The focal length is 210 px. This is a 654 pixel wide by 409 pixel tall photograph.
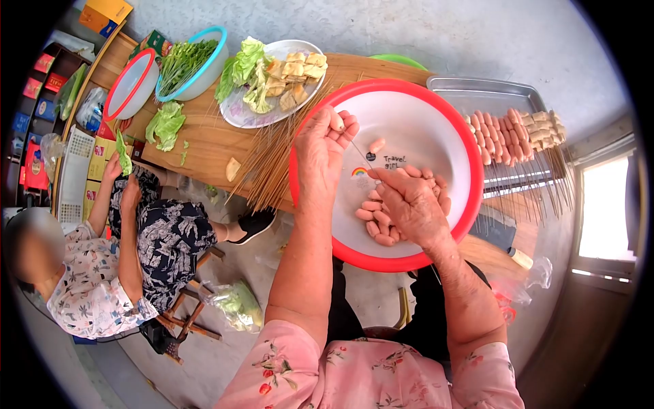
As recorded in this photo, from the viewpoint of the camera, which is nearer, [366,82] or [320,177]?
[320,177]

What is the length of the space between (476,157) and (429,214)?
21.9cm

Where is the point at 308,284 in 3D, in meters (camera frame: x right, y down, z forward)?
(-0.018, 0.106, 0.262)

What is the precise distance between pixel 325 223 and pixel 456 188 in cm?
29.3

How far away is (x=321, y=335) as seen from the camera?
260 millimetres

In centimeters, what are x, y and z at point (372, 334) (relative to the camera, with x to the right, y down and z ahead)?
(12.5, 32.6, 44.0)

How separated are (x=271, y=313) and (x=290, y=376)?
0.346ft

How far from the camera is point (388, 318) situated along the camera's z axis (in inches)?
26.74

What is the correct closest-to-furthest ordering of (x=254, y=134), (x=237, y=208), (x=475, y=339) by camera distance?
1. (x=475, y=339)
2. (x=254, y=134)
3. (x=237, y=208)

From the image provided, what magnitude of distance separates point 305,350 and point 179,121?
0.815m

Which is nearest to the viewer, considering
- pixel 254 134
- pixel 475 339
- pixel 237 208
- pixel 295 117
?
pixel 475 339

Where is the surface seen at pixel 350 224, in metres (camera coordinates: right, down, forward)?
(0.061, 0.045, 0.449)

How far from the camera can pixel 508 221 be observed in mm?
367

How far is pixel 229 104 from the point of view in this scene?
57.2 cm

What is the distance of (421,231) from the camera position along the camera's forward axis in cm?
21.1

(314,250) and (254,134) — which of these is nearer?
(314,250)

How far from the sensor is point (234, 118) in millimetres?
553

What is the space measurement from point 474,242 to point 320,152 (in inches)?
16.37

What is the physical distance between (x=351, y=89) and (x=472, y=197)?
311 mm

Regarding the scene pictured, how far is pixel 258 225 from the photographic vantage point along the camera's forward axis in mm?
802

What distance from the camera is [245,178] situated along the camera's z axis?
53.3 centimetres

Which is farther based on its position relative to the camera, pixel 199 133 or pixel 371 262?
pixel 199 133

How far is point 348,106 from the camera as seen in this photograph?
486mm
